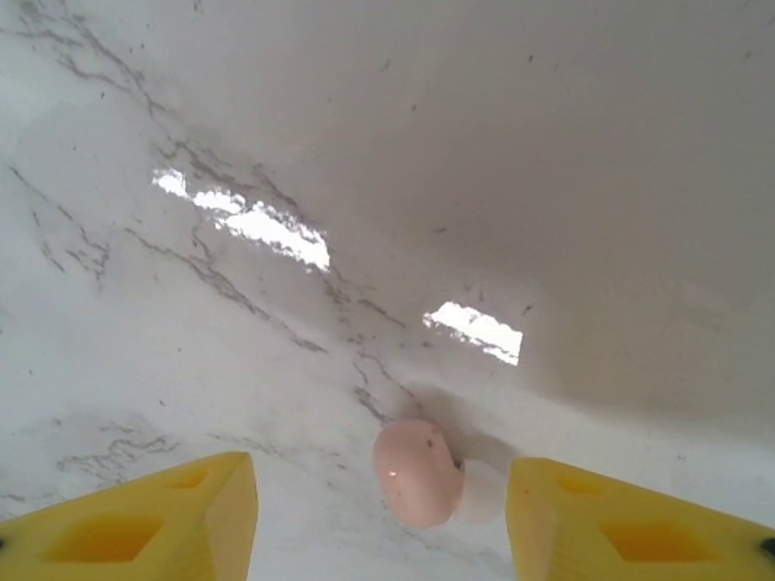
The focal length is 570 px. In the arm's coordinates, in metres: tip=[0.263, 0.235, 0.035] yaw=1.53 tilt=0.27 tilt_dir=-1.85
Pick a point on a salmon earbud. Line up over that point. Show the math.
Salmon earbud: at (418, 472)
Spot straight below the gripper: (414, 394)
Offset right in the picture: about 0.003 m
Offset up in the picture: about -0.010 m
Picture right, in the arm's axes = (cos(yaw), sin(yaw)) = (cos(1.53), sin(1.53)) = (0.041, 0.999)
Picture up, in the arm's axes = (-sin(yaw), cos(yaw)) = (-0.999, 0.041)
Move = offset right * picture right + offset up * picture up = 0.003 * (0.041, 0.999) + (-0.010) * (-0.999, 0.041) = (0.010, 0.003) m
New position = tip + move = (0.263, 0.235) + (0.010, 0.003) = (0.273, 0.238) m
Length of the move = sqrt(0.010^2 + 0.003^2) = 0.010 m
Lined up before the move (within 0.02 m)? 0.010 < 0.02, so yes
